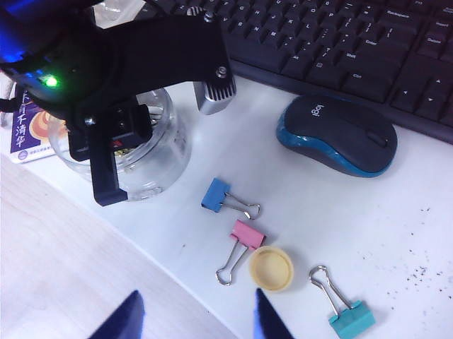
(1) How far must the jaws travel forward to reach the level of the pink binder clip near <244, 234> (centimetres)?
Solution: approximately 12.6 centimetres
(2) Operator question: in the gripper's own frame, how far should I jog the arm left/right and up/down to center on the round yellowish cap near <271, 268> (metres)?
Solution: 0.037 metres right, then 0.108 metres down
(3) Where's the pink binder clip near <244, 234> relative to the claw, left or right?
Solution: right
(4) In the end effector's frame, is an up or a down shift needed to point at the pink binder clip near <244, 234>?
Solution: down
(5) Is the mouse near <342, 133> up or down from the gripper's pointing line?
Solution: down
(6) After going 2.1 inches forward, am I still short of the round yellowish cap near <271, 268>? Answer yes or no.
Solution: yes
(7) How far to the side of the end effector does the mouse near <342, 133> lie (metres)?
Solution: 0.092 metres right
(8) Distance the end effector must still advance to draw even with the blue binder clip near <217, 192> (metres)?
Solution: approximately 0.159 metres
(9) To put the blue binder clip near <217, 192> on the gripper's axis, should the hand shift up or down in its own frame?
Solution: down
